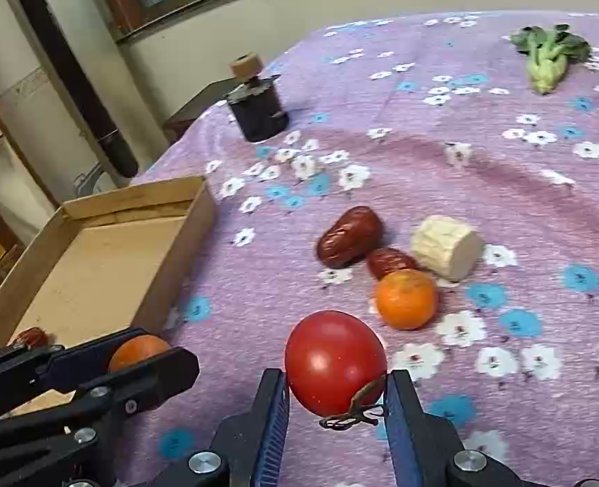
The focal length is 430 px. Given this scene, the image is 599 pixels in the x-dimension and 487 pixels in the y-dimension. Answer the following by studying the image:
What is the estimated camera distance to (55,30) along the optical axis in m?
1.465

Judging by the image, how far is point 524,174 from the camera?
0.248 meters

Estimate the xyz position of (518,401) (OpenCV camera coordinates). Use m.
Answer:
(0.098, 0.071, 0.164)

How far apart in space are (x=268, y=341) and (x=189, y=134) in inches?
15.07

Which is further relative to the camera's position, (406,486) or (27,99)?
(27,99)

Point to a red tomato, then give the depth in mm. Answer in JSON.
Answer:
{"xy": [334, 361], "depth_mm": 109}

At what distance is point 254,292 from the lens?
0.939 ft

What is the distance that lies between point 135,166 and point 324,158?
1.836 m

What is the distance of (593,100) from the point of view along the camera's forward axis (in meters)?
0.312

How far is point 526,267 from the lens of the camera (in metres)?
0.217

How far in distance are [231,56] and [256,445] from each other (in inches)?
72.20

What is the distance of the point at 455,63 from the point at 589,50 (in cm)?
16.9

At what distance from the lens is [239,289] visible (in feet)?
0.965

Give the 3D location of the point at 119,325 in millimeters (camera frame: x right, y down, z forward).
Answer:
(-140, 61, 303)

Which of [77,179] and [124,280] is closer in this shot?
[124,280]

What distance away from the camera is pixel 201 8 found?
1.578 meters

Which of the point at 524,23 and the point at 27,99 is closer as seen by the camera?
the point at 524,23

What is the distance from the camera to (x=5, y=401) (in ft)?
0.471
